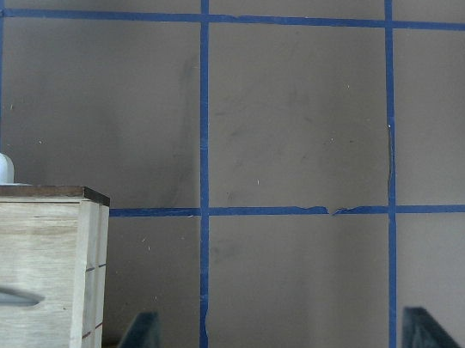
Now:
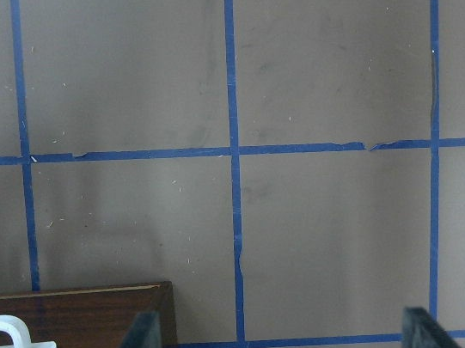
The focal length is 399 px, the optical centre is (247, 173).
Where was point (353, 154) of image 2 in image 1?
[317, 217]
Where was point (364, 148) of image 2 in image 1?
[326, 212]
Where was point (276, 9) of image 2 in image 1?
[248, 82]
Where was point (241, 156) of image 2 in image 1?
[210, 217]
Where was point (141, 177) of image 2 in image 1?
[111, 235]
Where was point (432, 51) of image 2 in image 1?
[389, 125]
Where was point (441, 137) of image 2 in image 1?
[397, 203]
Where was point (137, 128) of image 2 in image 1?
[110, 187]
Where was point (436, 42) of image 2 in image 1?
[392, 118]
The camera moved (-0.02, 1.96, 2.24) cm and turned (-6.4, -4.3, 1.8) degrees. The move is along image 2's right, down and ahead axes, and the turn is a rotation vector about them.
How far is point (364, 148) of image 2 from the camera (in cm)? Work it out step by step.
Same point in image 1: (326, 212)
Lens distortion: small
Corrected for the turn = (326, 212) rotated by (6.4, 4.3, -1.8) degrees = (358, 165)
Disparity in y = 165 - 148 = 17 px
Pixels from centre = 165 - 173 = -8 px
Depth = (focal length * move down - pixels from centre * move ahead) / disparity = (399 * 1.96 - (-8) * 2.24) / 17 = (782.04 - (-17.92)) / 17 = 799.96 / 17 = 47.1 cm
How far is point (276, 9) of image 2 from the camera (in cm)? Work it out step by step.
Same point in image 1: (248, 82)
Lens distortion: small
Corrected for the turn = (248, 82) rotated by (6.4, 4.3, -1.8) degrees = (275, 33)
Disparity in y = 33 - 9 = 24 px
Pixels from centre = 33 - 173 = -140 px
Depth = (focal length * move down - pixels from centre * move ahead) / disparity = (399 * 1.96 - (-140) * 2.24) / 24 = (782.04 - (-313.6)) / 24 = 1095.64 / 24 = 45.7 cm
